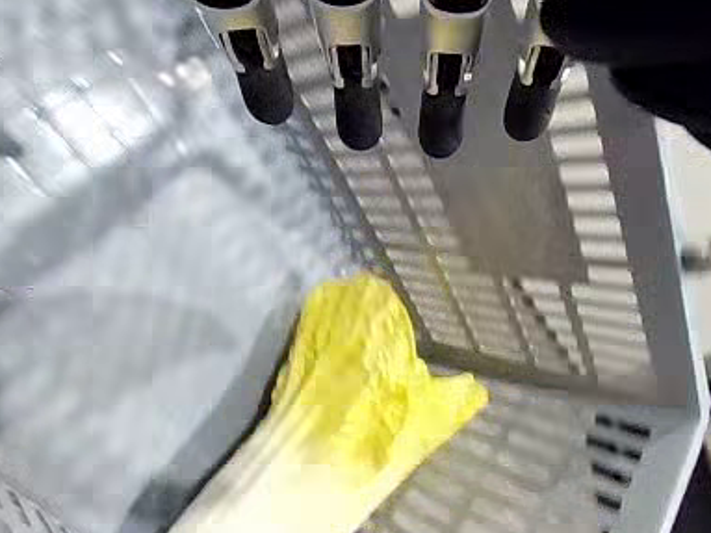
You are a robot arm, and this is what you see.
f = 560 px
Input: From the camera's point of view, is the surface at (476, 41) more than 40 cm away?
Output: no
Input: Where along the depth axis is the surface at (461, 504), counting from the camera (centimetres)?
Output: 32.6
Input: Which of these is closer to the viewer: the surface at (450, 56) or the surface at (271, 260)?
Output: surface at (450, 56)
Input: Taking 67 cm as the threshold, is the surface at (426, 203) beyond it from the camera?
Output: no
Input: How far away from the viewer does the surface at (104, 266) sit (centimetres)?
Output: 29.3
